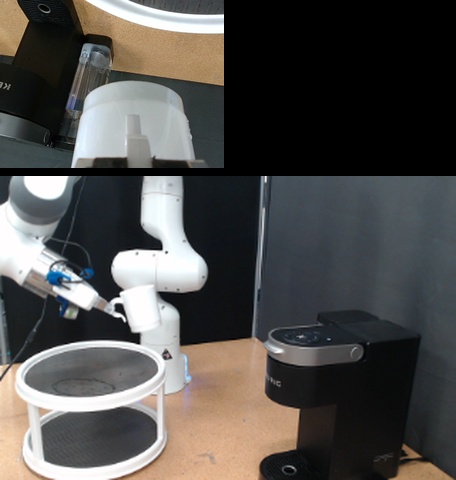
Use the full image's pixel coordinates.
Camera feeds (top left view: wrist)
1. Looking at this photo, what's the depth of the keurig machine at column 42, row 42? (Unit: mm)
502 millimetres
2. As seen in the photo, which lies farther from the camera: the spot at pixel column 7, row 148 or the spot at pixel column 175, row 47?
The spot at pixel column 7, row 148
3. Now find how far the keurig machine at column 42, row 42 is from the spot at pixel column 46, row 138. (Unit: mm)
220 millimetres
